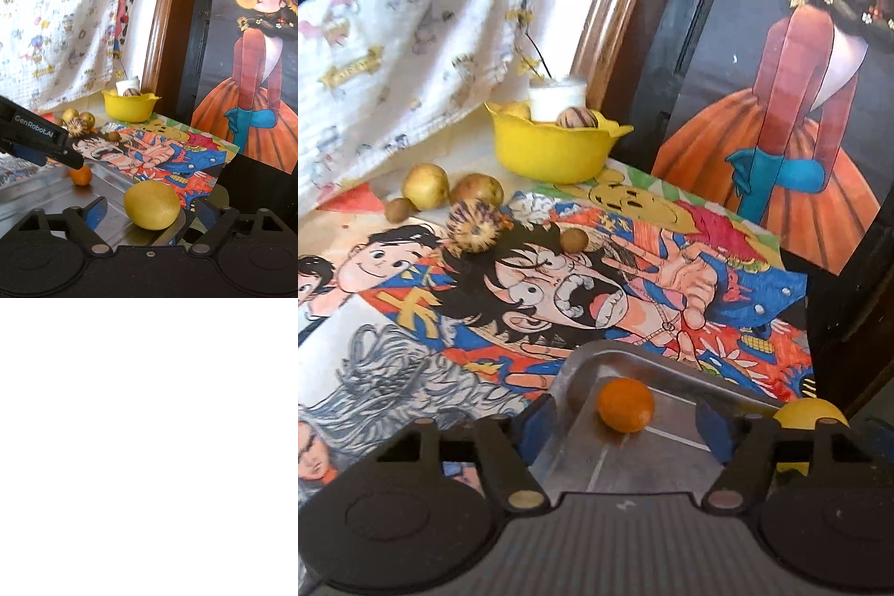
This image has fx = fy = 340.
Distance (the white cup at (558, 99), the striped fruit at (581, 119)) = 0.05 m
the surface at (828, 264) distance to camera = 0.77 m
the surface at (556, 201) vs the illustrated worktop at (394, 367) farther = The surface at (556, 201)
